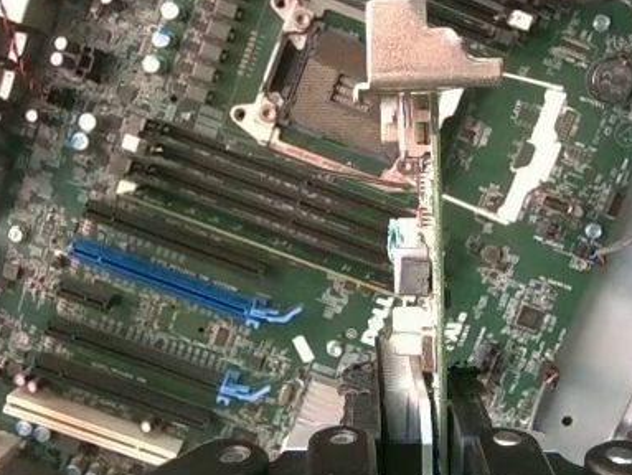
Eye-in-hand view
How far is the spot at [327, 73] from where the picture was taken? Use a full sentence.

From where the picture was taken, the spot at [327, 73] is about 305 millimeters away.

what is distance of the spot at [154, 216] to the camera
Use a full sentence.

The camera sees the spot at [154, 216] at a depth of 321 millimeters.

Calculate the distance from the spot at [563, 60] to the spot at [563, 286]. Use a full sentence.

Going straight from the spot at [563, 60] to the spot at [563, 286] covers 111 millimeters.

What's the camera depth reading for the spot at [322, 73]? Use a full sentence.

The camera is separated from the spot at [322, 73] by 305 millimeters.

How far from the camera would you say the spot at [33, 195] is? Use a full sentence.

As far as I can tell, the spot at [33, 195] is 325 millimeters from the camera.

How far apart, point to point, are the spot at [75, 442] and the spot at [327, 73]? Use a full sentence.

The Euclidean distance from the spot at [75, 442] to the spot at [327, 73] measures 222 millimeters.

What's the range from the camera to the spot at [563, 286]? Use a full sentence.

The distance between the lens and the spot at [563, 286] is 317 millimeters.

